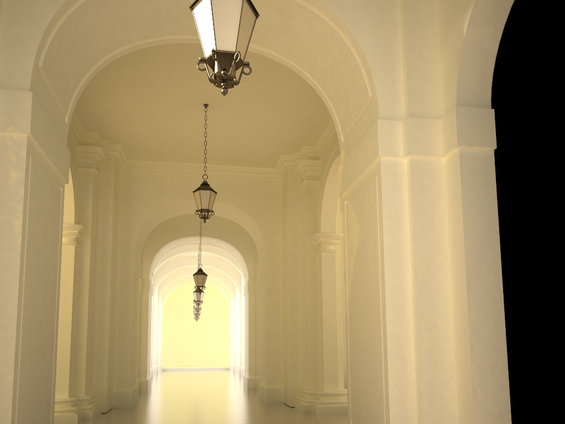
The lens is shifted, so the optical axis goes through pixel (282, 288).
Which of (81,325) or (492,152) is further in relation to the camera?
(81,325)

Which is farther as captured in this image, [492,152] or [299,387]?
[299,387]

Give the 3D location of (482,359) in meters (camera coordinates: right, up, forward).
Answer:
(1.99, -0.70, 4.80)

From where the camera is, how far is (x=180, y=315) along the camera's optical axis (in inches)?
1542

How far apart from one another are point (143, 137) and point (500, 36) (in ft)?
28.9

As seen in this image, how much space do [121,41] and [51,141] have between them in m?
1.75

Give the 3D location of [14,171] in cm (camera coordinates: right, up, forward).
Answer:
(-255, 112, 460)

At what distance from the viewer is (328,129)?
11.2m

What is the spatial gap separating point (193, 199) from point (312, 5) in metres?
8.45

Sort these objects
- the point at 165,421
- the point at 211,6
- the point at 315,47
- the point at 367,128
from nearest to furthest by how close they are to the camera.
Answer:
the point at 211,6
the point at 367,128
the point at 315,47
the point at 165,421

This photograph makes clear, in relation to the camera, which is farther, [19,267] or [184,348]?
[184,348]

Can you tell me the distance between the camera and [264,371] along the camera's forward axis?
13.8m

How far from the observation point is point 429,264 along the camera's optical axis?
5.16 meters

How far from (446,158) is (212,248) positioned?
18660mm

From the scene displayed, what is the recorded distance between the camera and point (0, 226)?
178 inches

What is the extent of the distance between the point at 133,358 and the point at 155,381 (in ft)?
32.9

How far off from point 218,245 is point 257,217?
18.6 ft

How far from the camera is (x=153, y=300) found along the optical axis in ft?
85.9

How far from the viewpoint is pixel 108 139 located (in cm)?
1183

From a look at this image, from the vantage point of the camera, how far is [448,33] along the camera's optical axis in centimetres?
529

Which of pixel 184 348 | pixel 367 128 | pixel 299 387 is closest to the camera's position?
pixel 367 128

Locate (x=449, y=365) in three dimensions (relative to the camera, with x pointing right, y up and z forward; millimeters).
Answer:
(1746, -795, 5054)

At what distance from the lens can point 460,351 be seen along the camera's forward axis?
497 cm
